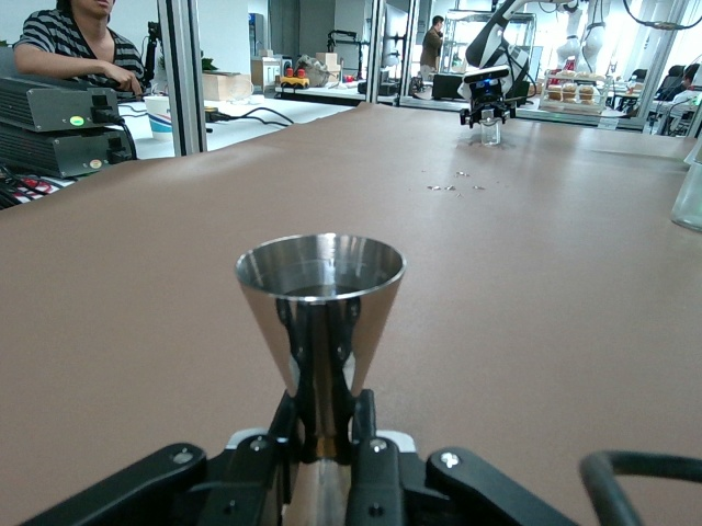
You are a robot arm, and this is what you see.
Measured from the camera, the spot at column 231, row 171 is 67.2 centimeters away.
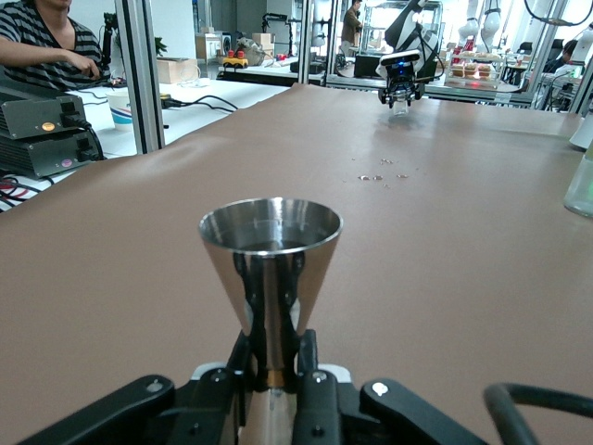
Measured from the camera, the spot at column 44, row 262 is 37.3 centimeters away.
